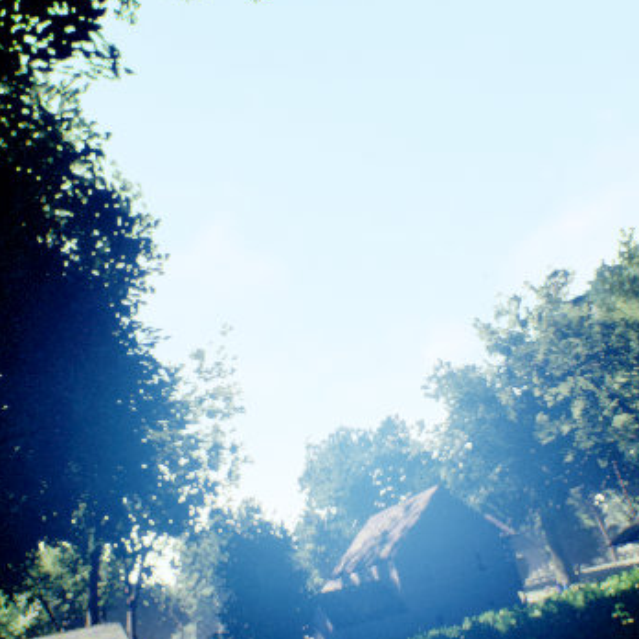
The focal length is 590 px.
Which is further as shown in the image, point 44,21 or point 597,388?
point 597,388

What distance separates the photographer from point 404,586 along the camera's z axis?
3959cm

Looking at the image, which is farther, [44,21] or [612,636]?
[44,21]

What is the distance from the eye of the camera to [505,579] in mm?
43021

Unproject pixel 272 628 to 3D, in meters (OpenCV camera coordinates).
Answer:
(-1.57, 10.56, 19.12)

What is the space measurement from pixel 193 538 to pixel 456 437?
144 ft

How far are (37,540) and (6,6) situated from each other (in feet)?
80.3

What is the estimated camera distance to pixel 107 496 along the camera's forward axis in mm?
26682

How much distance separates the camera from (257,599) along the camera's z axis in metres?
20.5

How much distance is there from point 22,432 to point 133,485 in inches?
261

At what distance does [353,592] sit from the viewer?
39938 millimetres

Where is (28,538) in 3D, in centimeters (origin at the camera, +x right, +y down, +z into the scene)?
(-1488, 1141, 2997)

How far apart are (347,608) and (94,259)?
2884cm

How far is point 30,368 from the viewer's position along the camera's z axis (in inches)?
639

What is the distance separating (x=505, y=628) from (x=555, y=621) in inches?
694

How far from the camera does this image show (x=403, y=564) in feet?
132

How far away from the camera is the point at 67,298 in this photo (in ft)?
63.6

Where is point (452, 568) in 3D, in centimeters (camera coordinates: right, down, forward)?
(996, 1867, 4175)

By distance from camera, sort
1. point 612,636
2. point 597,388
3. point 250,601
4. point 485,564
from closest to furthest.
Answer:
point 612,636 < point 250,601 < point 597,388 < point 485,564

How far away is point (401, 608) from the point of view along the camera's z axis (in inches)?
1512

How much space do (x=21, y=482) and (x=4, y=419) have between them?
300 centimetres

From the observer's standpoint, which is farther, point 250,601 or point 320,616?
point 320,616

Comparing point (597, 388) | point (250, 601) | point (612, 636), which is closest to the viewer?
point (612, 636)
